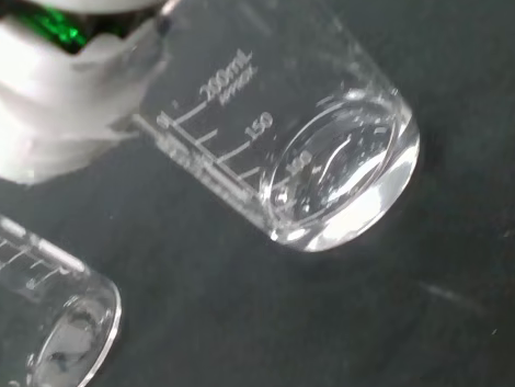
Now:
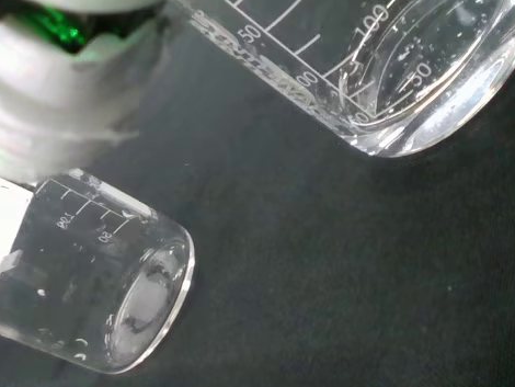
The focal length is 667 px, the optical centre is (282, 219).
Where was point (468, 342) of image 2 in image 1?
out of view
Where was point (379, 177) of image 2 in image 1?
[292, 264]
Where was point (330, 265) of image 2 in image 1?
[249, 334]
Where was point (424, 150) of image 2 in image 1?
[328, 250]
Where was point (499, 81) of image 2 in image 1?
[387, 204]
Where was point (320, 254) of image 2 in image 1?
[240, 323]
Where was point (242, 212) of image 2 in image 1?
[169, 273]
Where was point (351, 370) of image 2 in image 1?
out of view
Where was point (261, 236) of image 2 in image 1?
[187, 298]
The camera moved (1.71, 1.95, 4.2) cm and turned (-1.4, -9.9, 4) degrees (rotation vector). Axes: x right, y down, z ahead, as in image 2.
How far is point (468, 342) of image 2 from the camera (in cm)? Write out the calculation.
Same point in image 1: out of view, so can't triangulate
Depth by eye ≈ 13.0 cm
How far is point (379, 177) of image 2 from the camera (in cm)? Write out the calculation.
Same point in image 1: (292, 264)
Lens distortion: small
With the camera's turn undone = (292, 264) rotated by (1.4, 9.9, -4) degrees = (411, 243)
Disparity in y = 243 − 177 = 66 px
Pixels from centre = 243 − 219 = 24 px
Depth = (focal length × move down − pixels from centre × move ahead) ÷ disparity = (667 × 1.95 − 24 × 4.2) ÷ 66 = (1300.65 − 100.8) ÷ 66 = 1199.85 ÷ 66 = 18.2 cm
